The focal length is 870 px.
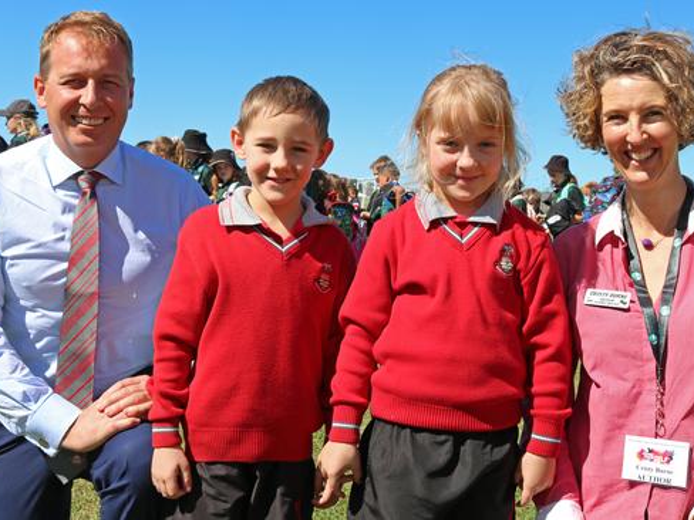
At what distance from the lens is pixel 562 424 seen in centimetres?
221

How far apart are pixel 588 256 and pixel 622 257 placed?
96 mm

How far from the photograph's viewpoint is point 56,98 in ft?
8.37

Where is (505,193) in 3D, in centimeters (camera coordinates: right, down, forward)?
(44, -18, 241)

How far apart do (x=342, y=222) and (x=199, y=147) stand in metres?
2.10

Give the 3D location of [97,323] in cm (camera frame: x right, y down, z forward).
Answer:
(-73, 19, 257)

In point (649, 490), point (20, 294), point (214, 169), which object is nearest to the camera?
point (649, 490)

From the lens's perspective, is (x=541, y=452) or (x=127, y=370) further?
(x=127, y=370)

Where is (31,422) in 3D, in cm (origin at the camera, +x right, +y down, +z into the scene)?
(-88, 46, 244)

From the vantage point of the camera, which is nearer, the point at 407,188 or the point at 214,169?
the point at 407,188

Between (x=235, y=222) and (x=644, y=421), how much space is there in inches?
47.3

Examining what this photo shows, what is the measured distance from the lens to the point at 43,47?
2.59 metres

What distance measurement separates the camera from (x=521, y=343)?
2.28m

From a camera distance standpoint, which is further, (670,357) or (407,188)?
(407,188)

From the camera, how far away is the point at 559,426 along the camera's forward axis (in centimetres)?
221

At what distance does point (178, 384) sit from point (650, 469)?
1.25m

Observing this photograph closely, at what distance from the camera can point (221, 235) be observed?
2422 mm

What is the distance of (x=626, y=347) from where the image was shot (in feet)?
7.31

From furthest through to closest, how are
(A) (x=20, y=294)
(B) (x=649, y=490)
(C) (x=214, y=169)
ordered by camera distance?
(C) (x=214, y=169) → (A) (x=20, y=294) → (B) (x=649, y=490)

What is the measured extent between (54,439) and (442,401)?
3.59 ft

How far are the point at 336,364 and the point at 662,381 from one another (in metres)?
0.84

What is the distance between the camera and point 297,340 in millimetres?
2387

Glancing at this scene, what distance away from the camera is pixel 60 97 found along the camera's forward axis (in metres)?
2.54
